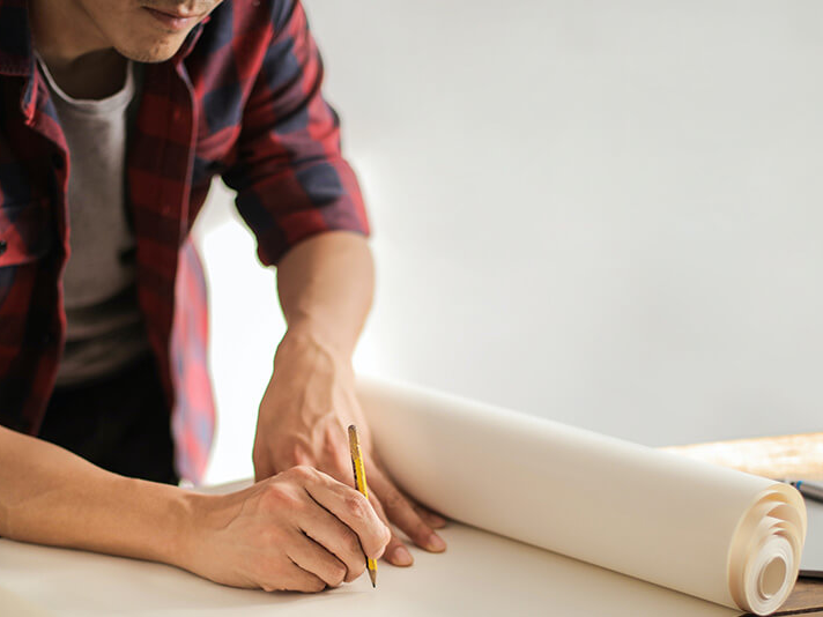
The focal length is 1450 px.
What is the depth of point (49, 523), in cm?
113.0
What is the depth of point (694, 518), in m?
1.047
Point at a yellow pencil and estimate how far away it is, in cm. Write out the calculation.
Location: (361, 485)
Edges: (353, 424), (373, 585)
Size in pixels = √((373 − 353)² + (585 − 424)²) = 162 px
True size ≈ 12.2 cm
Distance from the camera = focal length × true size ÷ size in pixels = 1450 × 12.2 ÷ 162 = 109.2 cm
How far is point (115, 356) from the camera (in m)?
1.566
